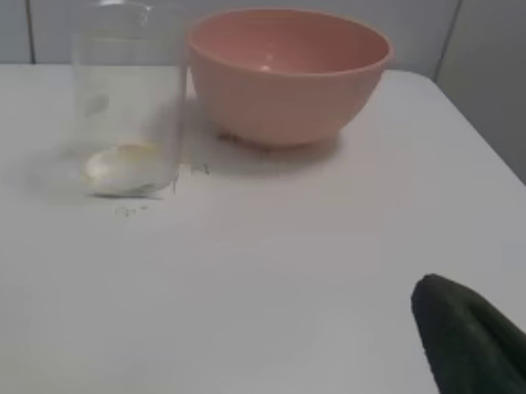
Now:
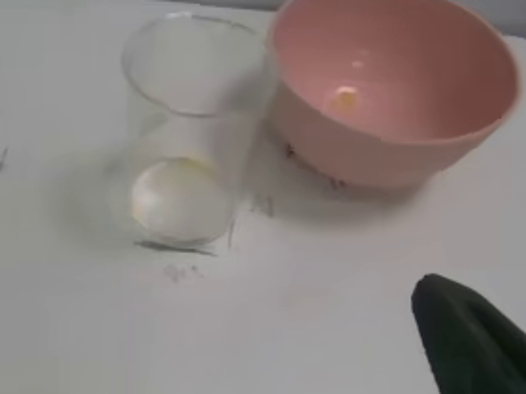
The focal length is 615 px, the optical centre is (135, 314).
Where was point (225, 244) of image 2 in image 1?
[170, 191]
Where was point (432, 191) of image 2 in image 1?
[346, 153]
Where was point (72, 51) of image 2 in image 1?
[33, 93]
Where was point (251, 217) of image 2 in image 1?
[191, 174]
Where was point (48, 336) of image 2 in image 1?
[12, 255]
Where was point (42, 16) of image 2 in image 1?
[7, 76]
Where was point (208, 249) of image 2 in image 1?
[155, 196]
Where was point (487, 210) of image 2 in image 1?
[395, 161]
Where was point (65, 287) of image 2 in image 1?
[28, 225]
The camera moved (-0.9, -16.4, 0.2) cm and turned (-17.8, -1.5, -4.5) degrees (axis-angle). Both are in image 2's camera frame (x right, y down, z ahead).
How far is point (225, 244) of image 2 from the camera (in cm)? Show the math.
In image 1: (170, 191)
Lens distortion: small
With the camera's turn undone = (170, 191) rotated by (17.8, 1.5, 4.5) degrees = (210, -24)
Disparity in y = -24 - 244 = -268 px
Pixels from centre = -24 - 314 = -338 px
Depth = (focal length * move down - pixels from centre * move ahead) / disparity = (615 * (-16.4) - (-338) * 0.2) / (-268) = (-10086 - (-67.6)) / (-268) = -10018.4 / (-268) = 37.4 cm
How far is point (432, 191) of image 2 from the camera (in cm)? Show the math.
In image 1: (346, 153)
Lens distortion: small
With the camera's turn undone = (346, 153) rotated by (17.8, 1.5, 4.5) degrees = (418, -58)
Disparity in y = -58 - 191 = -249 px
Pixels from centre = -58 - 314 = -372 px
Depth = (focal length * move down - pixels from centre * move ahead) / disparity = (615 * (-16.4) - (-372) * 0.2) / (-249) = (-10086 - (-74.4)) / (-249) = -10011.6 / (-249) = 40.2 cm
